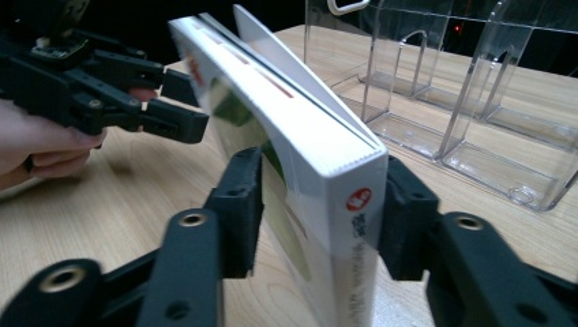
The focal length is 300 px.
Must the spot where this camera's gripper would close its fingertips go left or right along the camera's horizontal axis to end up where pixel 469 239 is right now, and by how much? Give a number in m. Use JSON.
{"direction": "right", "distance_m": 0.031}

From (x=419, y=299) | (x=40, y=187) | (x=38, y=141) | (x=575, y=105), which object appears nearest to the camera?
(x=419, y=299)

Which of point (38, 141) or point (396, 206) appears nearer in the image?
point (396, 206)

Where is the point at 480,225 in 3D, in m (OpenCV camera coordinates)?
(0.046, 0.015, 0.070)

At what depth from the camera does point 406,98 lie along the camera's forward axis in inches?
13.93

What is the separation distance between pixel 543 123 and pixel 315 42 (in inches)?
9.55

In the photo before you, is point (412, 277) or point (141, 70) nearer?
point (412, 277)

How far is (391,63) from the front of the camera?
282 millimetres

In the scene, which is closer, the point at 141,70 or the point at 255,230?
the point at 255,230

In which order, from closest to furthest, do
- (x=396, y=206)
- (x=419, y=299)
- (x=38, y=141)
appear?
(x=396, y=206) < (x=419, y=299) < (x=38, y=141)

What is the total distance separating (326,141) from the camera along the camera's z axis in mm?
78

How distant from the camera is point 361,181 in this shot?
0.245 ft

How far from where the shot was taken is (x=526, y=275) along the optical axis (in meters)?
0.055

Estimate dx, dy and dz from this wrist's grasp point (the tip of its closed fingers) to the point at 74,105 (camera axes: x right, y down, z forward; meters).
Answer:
(-0.132, -0.042, 0.056)

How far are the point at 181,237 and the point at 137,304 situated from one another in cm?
1.6

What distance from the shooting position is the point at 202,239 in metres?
0.065

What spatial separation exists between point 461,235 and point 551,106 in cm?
36.5

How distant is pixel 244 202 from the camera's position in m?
0.075

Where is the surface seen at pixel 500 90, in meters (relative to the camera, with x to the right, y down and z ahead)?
(0.216, -0.075, 0.297)

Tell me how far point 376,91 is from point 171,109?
18.9 centimetres

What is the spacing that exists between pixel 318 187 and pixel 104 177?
0.260m

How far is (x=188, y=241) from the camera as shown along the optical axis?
2.54 inches

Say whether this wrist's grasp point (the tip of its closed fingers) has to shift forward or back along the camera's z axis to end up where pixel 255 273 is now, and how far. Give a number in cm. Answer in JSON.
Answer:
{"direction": "forward", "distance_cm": 7.4}

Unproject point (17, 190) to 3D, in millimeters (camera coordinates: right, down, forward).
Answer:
(-238, 23, 258)

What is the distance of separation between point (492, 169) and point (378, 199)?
220 millimetres

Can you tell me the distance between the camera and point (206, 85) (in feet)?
0.571

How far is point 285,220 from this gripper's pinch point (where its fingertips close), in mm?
18
